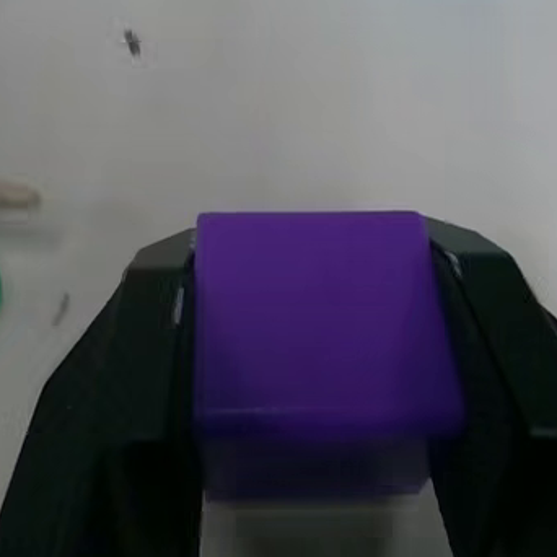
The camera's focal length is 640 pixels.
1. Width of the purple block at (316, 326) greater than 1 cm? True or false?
true
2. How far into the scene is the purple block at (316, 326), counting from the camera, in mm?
72 mm
